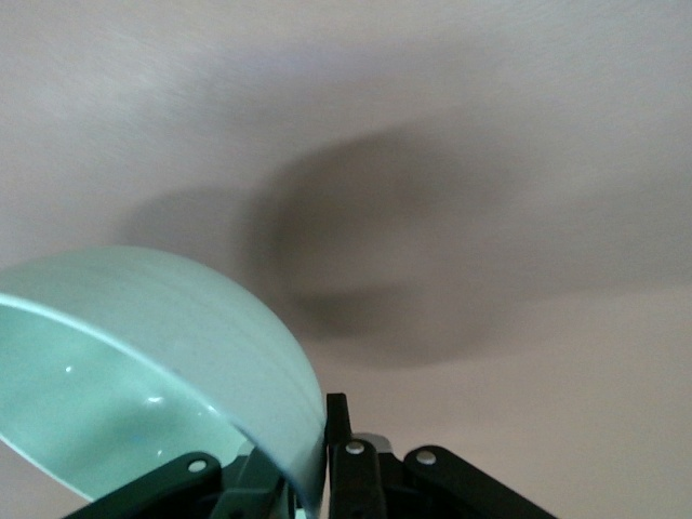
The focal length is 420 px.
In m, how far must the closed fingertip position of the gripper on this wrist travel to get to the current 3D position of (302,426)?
0.055

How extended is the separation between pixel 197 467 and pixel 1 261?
0.245m

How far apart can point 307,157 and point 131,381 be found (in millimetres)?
122

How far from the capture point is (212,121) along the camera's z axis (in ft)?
0.642

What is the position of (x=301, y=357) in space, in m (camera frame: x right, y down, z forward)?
(-0.015, 0.030, 0.129)

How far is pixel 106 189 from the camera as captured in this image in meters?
0.225

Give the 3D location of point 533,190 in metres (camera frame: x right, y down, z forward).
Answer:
(0.082, -0.031, 0.186)

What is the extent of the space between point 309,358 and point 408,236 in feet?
0.343

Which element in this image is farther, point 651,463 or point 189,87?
point 651,463

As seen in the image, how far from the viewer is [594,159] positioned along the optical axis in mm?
175

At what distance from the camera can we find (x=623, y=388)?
0.757 ft

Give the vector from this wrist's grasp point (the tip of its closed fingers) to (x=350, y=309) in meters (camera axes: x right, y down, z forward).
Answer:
(0.012, -0.032, 0.072)

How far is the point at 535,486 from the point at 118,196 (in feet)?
1.053

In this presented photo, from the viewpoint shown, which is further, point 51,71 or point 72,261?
point 51,71

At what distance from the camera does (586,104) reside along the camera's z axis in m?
0.165

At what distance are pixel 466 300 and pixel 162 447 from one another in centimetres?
15.7

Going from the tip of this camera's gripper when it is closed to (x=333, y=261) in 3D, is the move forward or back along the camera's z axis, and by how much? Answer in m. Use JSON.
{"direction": "forward", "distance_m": 0.058}

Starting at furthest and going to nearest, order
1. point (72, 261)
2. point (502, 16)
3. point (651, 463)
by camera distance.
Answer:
1. point (651, 463)
2. point (502, 16)
3. point (72, 261)

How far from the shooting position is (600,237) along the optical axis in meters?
0.191

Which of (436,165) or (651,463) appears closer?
(436,165)

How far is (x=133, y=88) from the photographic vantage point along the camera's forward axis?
0.194 meters

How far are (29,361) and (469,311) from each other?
0.192 metres

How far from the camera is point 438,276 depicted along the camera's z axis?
0.216m

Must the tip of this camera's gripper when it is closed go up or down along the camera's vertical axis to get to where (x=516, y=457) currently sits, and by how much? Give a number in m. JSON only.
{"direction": "down", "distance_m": 0.070}

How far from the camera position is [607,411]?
0.790ft

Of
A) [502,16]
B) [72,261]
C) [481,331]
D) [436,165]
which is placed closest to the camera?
[72,261]

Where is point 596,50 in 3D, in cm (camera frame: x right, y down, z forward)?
(9.3, -7.9, 15.6)
